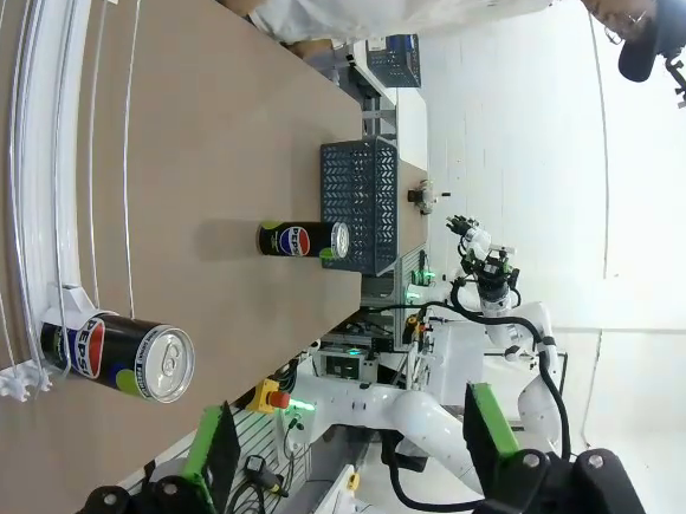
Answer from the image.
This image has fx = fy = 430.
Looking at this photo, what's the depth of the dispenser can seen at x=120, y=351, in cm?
around 26 centimetres
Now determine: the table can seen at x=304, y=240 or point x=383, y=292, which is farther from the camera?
point x=383, y=292
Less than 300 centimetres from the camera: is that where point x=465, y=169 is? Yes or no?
no
